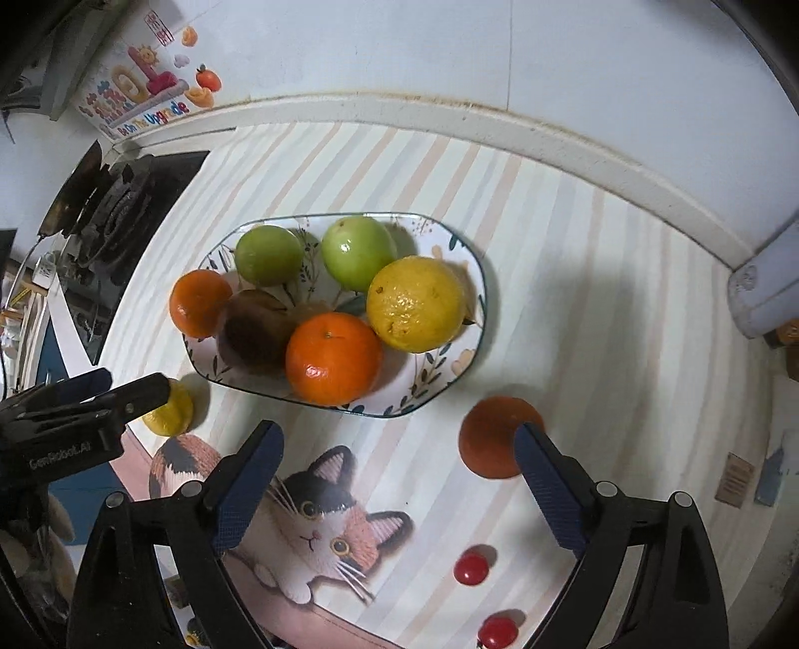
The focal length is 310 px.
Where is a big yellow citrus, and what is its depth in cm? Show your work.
Location: (417, 302)
Edge pixels: (377, 335), (456, 274)
Size in pixels = √((456 - 377)² + (335 - 274)²) = 100 px
Real size ≈ 6.0 cm
Depth = focal length · real size / size in pixels = 310 · 6.0 / 100 = 18.6 cm
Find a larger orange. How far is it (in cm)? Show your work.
Location: (333, 357)
Edge pixels: (286, 350), (381, 369)
Size in pixels = √((381 - 286)² + (369 - 350)²) = 97 px
Real size ≈ 6.2 cm
Depth = focal length · real size / size in pixels = 310 · 6.2 / 97 = 19.8 cm
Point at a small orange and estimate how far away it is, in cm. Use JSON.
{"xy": [199, 302], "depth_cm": 21.9}
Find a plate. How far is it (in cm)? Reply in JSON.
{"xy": [464, 260], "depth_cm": 21.7}
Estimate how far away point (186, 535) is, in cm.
5.0
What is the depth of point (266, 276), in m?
0.22
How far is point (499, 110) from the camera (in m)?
0.23
